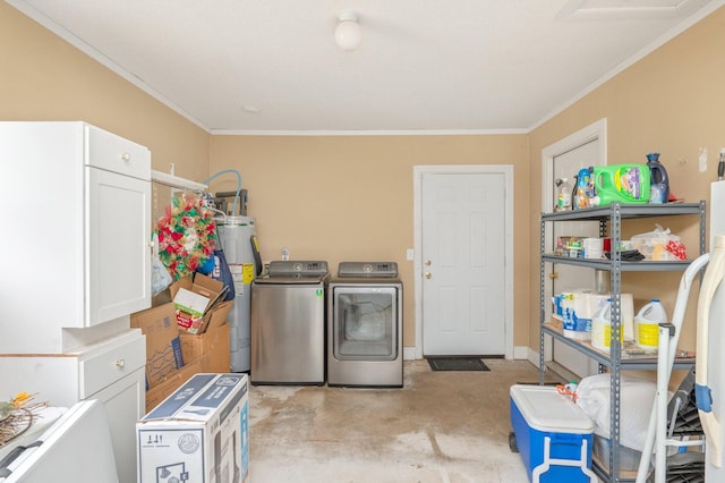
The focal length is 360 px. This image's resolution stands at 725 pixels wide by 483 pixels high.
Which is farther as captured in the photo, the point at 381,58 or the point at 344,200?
the point at 344,200

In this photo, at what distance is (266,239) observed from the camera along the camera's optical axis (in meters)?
3.66

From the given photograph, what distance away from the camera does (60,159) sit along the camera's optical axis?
134 centimetres

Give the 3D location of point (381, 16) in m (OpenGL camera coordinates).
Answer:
(0.09, 1.10, -1.76)

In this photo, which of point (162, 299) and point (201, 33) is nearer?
point (201, 33)

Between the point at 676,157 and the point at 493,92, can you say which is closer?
the point at 676,157

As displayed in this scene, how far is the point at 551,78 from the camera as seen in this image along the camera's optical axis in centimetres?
248

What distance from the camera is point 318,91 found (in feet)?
8.71

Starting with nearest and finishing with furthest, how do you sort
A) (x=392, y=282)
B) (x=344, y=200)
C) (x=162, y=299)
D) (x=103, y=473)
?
(x=103, y=473) → (x=162, y=299) → (x=392, y=282) → (x=344, y=200)

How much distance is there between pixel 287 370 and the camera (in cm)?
308

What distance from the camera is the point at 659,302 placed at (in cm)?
183

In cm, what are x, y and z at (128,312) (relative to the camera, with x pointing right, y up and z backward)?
(-105, -32, -161)

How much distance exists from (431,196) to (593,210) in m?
1.95

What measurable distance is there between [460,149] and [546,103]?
0.89m

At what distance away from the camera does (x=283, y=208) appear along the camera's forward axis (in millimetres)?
3666

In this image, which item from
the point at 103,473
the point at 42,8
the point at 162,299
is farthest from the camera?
the point at 162,299

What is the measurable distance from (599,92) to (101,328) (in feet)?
10.6

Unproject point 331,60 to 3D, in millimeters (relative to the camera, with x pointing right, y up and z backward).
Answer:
(-191, 1106, -2201)

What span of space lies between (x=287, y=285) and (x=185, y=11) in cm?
199

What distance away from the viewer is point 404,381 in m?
3.16

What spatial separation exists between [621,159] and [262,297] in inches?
111

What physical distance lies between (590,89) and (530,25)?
1.08 m

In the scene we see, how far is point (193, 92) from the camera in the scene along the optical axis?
271cm
